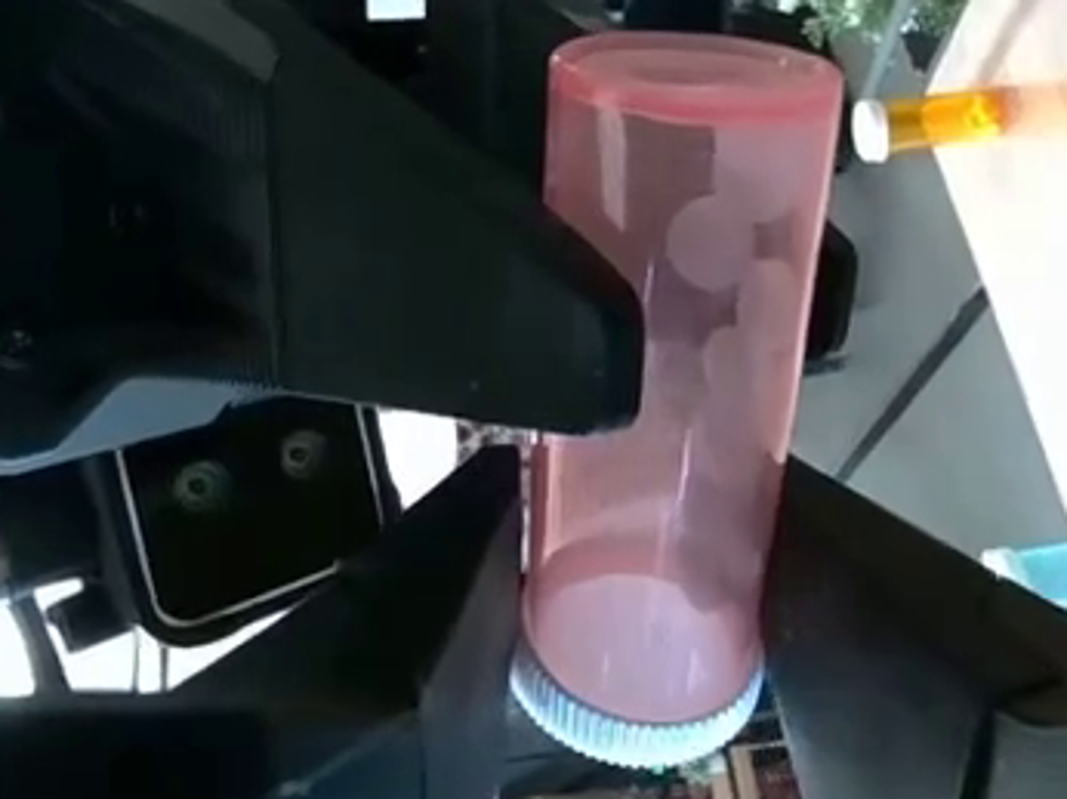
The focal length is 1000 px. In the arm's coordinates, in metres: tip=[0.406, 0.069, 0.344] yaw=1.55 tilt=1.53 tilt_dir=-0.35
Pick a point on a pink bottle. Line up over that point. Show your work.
Pink bottle: pixel (670, 377)
Where the gripper would land: right of the picture
Gap right in the picture ≈ -0.014 m
Gap up in the picture ≈ 0.021 m
Picture right, in the arm's axes = (cos(yaw), sin(yaw)) = (cos(1.55), sin(1.55)) = (0.021, 1.000)
Picture up, in the arm's axes = (-sin(yaw), cos(yaw)) = (-1.000, 0.021)
Move = gap right × picture right + gap up × picture up = -0.014 × (0.021, 1.000) + 0.021 × (-1.000, 0.021) = (-0.021, -0.014) m
Target = tip + move = (0.406, 0.069) + (-0.021, -0.014) = (0.385, 0.055) m
Distance to move = √((-0.021)² + (-0.014)²) = 0.025 m
Lined up already (within 0.02 m)? 0.025 ≥ 0.02, so no
